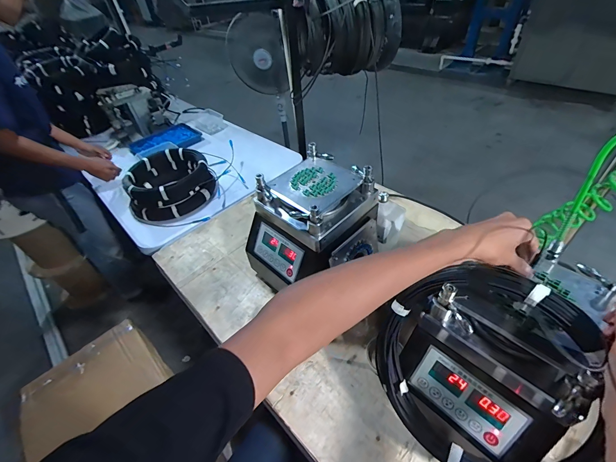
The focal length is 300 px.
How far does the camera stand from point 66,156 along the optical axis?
1.153 m

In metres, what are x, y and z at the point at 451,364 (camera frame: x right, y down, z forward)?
(0.227, 0.211, 0.478)

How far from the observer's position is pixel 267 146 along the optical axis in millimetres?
1741

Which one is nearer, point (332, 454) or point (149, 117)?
point (332, 454)

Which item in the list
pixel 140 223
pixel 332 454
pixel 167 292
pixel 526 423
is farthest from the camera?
pixel 167 292

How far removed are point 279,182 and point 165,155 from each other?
2.638 ft

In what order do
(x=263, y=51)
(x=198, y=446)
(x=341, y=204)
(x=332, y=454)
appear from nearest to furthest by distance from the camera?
(x=198, y=446) → (x=332, y=454) → (x=341, y=204) → (x=263, y=51)

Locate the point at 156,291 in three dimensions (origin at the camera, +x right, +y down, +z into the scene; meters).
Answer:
(-0.907, 0.360, 1.811)

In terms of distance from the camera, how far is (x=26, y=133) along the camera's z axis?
4.395ft

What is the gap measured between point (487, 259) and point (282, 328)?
277 mm

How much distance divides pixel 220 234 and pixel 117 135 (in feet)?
4.067

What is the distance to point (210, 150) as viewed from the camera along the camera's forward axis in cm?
169.8

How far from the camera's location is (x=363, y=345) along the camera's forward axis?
27.31 inches

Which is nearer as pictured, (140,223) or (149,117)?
(140,223)

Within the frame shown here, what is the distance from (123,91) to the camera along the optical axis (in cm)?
163.7

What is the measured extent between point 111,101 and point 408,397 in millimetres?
1914

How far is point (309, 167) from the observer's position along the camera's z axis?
0.754 meters

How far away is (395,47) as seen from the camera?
3.756ft

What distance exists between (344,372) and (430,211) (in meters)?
0.602

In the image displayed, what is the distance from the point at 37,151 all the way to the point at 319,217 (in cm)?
114.7

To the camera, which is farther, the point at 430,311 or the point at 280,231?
the point at 280,231

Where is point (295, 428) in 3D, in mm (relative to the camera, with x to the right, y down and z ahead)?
(-25, 386, 589)

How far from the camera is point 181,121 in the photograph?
1.798 m
